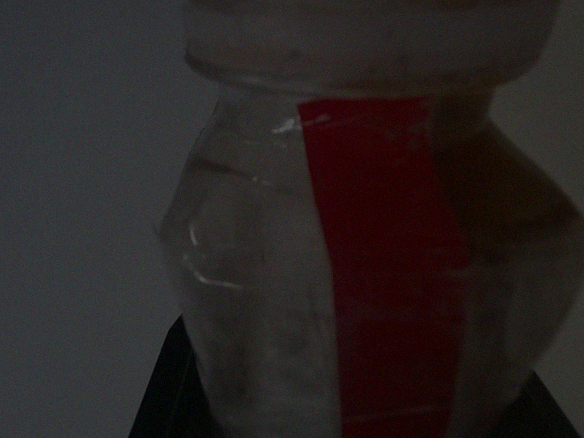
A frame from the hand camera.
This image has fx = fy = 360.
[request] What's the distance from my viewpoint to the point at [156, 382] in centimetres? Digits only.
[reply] 6
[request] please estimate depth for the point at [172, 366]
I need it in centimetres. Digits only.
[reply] 7
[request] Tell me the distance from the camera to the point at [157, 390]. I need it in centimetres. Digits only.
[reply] 6
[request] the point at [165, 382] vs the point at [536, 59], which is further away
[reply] point at [536, 59]
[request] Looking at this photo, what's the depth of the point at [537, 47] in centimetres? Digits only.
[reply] 26
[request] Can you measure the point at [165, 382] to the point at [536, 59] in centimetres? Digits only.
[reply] 32
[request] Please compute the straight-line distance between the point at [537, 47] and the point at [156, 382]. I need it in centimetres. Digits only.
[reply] 33
